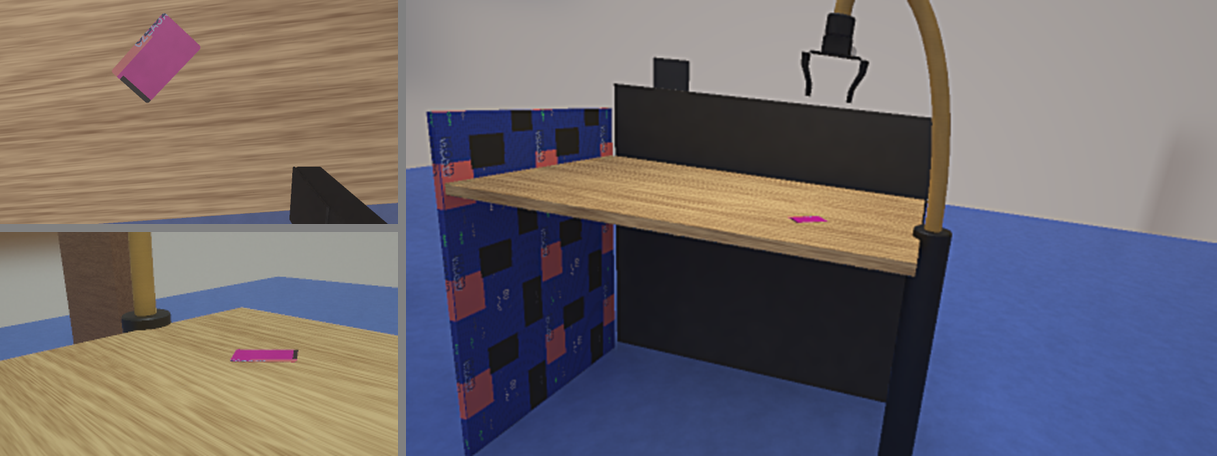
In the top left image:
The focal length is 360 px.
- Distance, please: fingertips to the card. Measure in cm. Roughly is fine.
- 29 cm
